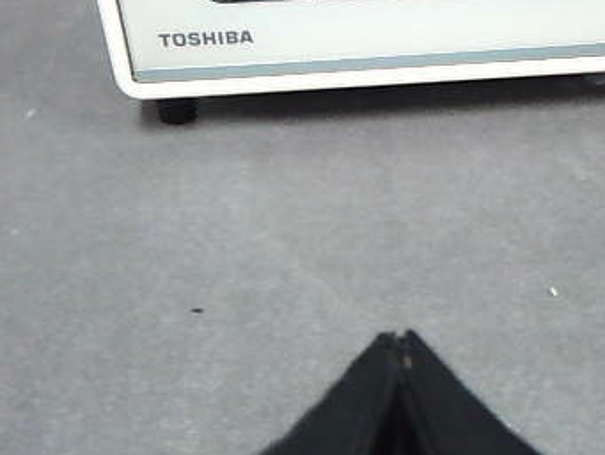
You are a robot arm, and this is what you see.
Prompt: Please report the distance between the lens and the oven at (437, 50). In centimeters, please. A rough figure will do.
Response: ~38 centimetres

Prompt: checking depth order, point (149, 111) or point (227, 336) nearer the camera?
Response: point (227, 336)

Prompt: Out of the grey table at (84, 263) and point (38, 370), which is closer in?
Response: point (38, 370)

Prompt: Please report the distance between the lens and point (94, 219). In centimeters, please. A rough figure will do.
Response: ~36 centimetres

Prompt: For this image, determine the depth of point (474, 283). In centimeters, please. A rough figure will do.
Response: ~30 centimetres

